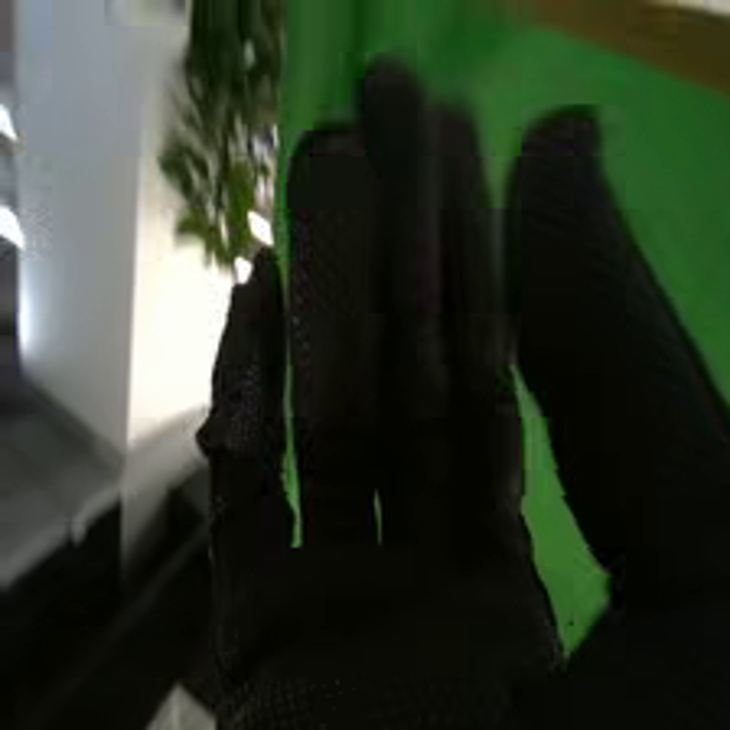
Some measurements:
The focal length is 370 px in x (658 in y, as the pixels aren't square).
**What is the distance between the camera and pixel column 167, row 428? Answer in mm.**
2822 millimeters

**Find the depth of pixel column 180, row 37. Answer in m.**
2.307 meters

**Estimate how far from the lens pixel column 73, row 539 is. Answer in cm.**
246.6 centimeters

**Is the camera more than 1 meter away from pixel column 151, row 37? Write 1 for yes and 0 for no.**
1

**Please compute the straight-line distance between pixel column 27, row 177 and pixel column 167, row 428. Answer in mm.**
1400 millimeters

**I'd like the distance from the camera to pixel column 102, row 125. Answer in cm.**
244.4 centimeters

